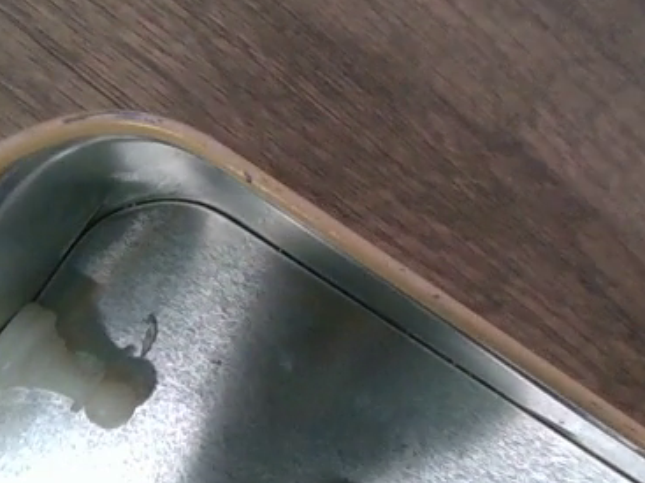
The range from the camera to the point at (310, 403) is 12.8 centimetres.
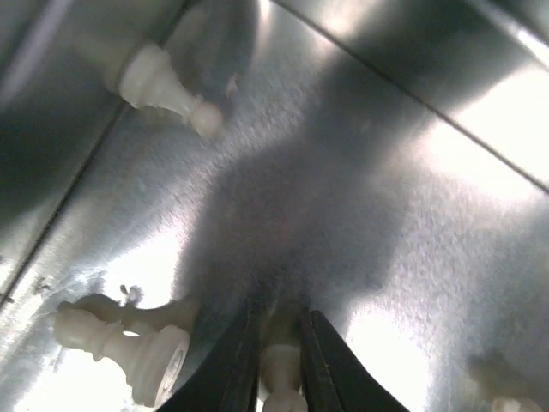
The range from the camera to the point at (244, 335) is 7.7 centimetres.
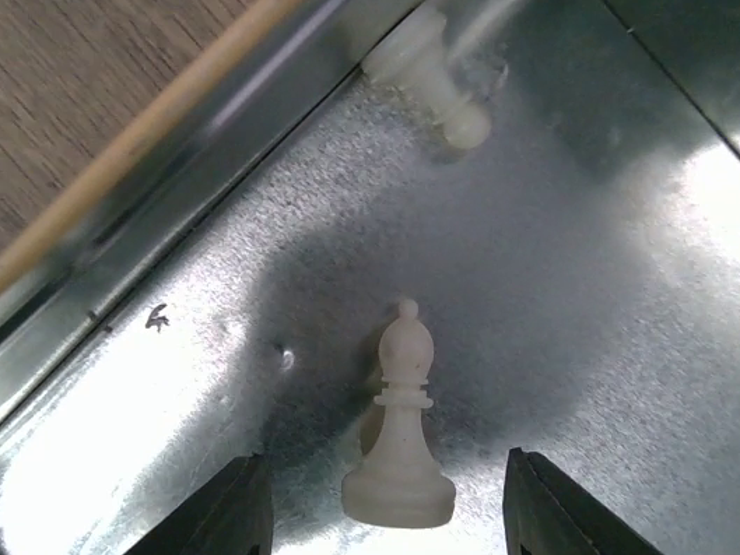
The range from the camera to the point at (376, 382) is 10.5 centimetres.
